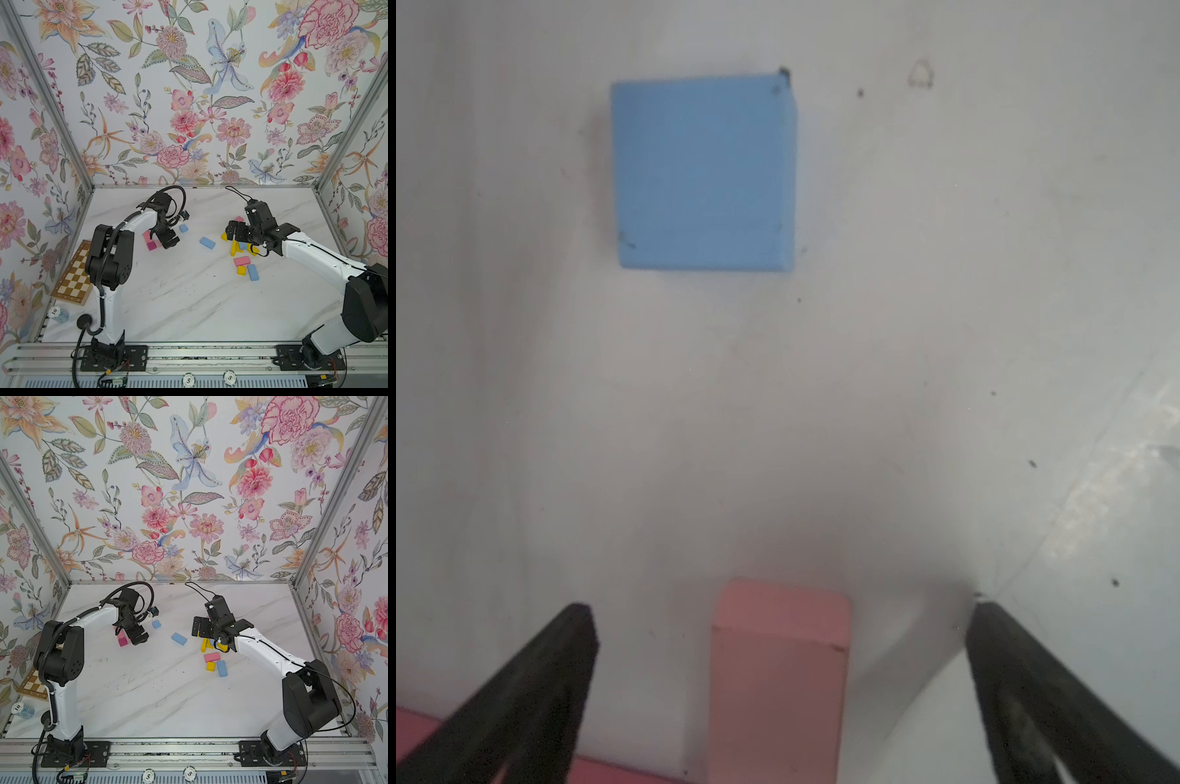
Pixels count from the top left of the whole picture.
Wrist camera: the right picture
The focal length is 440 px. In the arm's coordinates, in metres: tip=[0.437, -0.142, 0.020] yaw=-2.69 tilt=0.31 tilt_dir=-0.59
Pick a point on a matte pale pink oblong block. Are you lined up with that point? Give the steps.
Matte pale pink oblong block: at (776, 678)
Spot straight below the gripper: (784, 631)
Gap right in the image ≈ 0.000 m
Gap up in the image ≈ -0.008 m
Image right, in the arm's axes = (cos(yaw), sin(yaw)) = (cos(-2.69), sin(-2.69)) = (-0.900, -0.436)
Image up, in the arm's axes = (-sin(yaw), cos(yaw)) = (0.436, -0.900)
Move = gap right * image right + gap up * image up = 0.000 * (-0.900, -0.436) + (-0.008) * (0.436, -0.900) = (-0.003, 0.007) m
Target = tip + move = (0.437, -0.142) + (-0.003, 0.007) = (0.434, -0.135) m
Distance to move = sqrt((-0.003)^2 + 0.007^2) = 0.008 m
Lined up (within 0.02 m)? 0.008 < 0.02, so yes
